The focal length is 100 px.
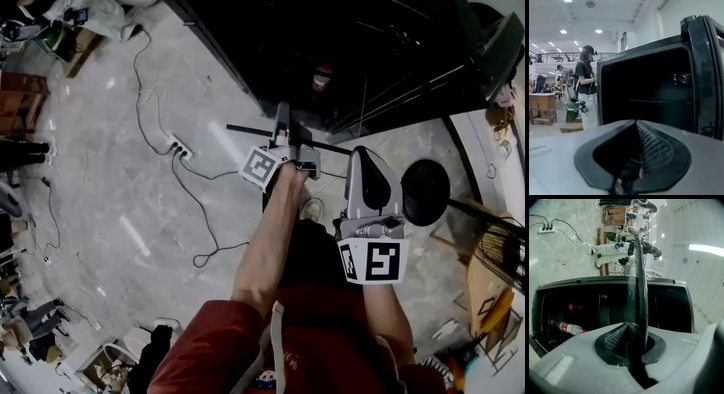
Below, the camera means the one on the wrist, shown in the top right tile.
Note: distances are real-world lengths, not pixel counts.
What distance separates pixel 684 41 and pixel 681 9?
156.9 centimetres

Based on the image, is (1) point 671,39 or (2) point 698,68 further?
(1) point 671,39

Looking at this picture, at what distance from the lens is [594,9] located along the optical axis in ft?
5.711

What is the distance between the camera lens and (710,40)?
99 mm

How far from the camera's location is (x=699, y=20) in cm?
10.2

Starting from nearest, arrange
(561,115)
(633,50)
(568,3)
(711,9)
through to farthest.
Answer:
(633,50), (711,9), (568,3), (561,115)

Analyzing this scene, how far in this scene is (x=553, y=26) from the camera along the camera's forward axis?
2057mm

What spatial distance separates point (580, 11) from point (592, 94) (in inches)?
90.61

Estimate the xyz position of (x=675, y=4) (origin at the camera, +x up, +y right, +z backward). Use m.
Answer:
(1.506, 0.806, -0.986)

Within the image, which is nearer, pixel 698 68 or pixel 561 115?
pixel 698 68

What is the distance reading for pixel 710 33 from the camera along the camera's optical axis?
0.096 m

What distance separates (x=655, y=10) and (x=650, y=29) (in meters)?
0.474

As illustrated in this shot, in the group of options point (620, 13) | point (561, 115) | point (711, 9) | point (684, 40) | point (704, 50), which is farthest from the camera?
point (561, 115)

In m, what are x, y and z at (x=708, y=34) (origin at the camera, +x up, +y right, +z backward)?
(0.095, 0.133, -0.097)

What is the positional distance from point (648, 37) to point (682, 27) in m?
2.049

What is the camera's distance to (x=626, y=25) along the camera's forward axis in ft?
7.954

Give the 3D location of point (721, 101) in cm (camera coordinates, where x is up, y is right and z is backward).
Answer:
(-1.6, 14.6, -11.0)

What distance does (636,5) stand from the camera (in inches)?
65.84

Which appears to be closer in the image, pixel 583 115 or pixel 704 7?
pixel 704 7

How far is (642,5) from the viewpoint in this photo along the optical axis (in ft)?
5.165

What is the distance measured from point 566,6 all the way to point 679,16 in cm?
250.5

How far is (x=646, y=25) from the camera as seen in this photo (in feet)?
5.807

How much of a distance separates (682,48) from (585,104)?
4.778 ft
